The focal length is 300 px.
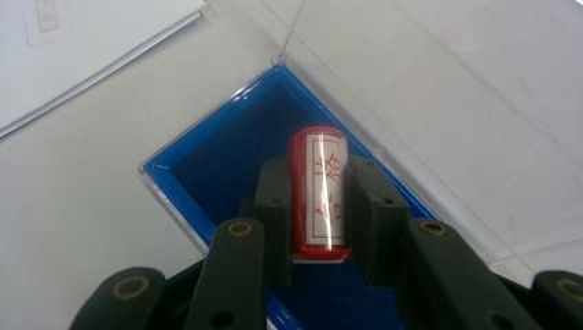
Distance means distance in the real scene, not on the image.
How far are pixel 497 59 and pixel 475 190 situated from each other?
0.280ft

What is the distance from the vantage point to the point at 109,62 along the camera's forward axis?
156 mm

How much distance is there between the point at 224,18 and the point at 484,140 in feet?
0.54

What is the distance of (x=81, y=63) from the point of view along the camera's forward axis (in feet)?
0.51

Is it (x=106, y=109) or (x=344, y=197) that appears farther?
(x=106, y=109)

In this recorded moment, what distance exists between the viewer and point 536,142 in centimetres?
16.8

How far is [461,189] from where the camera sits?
15.7 cm

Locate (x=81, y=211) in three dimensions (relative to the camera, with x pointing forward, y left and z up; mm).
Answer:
(139, 98, -22)

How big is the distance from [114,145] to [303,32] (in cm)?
12.0

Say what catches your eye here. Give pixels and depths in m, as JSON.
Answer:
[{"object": "red cylindrical stamp", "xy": [316, 197], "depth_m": 0.091}]

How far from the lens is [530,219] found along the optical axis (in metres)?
0.16

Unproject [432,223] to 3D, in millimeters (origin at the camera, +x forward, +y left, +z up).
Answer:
(72, -34, -14)

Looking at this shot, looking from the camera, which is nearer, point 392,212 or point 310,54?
point 392,212

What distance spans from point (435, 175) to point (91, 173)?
173mm

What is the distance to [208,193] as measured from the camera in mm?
131

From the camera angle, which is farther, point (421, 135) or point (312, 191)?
point (421, 135)

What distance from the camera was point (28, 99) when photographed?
0.483ft

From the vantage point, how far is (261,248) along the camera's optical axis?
6.4 centimetres
